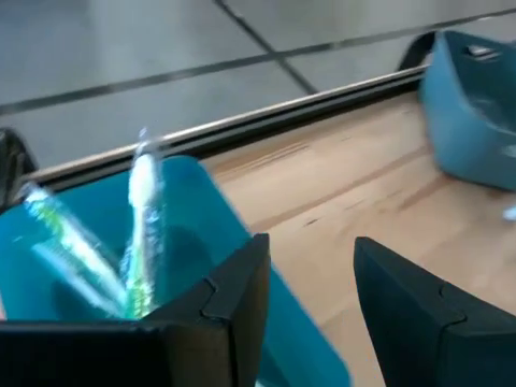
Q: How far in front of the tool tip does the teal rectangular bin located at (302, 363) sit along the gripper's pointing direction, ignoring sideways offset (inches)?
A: 2.5
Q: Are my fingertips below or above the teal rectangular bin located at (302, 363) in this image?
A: above
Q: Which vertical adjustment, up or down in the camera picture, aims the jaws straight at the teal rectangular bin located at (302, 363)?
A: down
